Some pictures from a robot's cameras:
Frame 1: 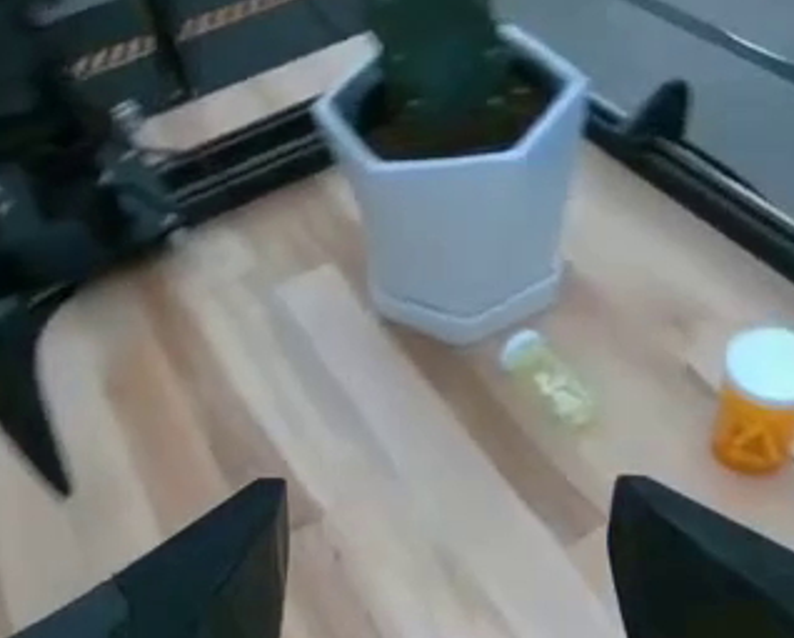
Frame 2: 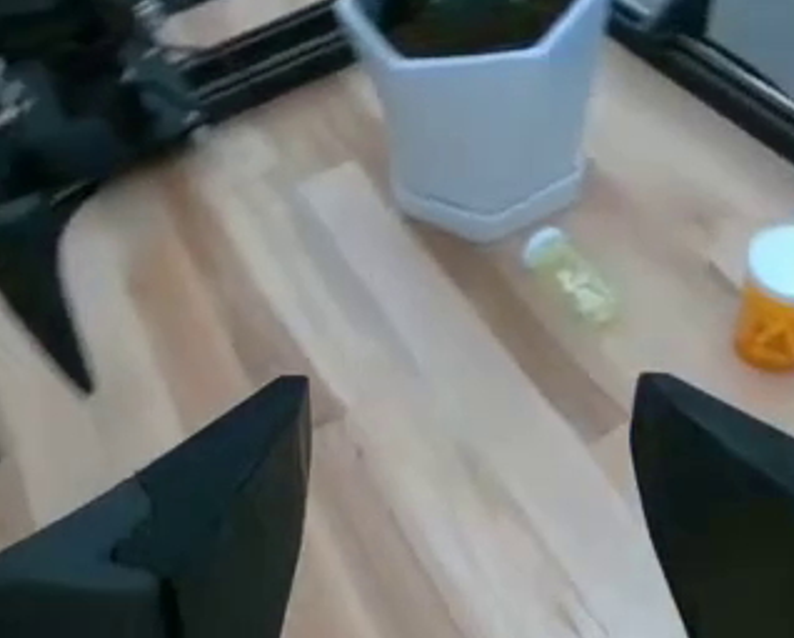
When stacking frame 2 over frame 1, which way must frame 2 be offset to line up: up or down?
down

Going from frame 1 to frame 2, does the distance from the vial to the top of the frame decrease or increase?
decrease

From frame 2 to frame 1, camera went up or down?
up

